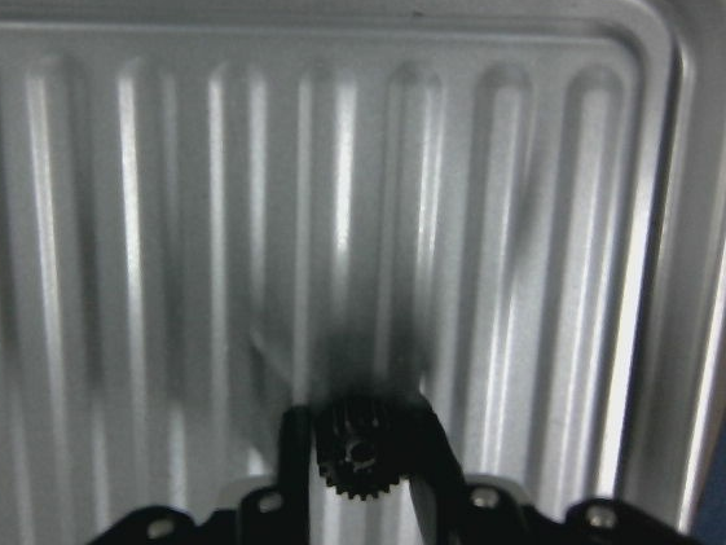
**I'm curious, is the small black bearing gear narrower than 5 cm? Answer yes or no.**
Yes

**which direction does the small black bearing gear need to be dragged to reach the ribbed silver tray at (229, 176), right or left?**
Left

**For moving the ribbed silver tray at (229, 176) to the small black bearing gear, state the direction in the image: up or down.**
Down

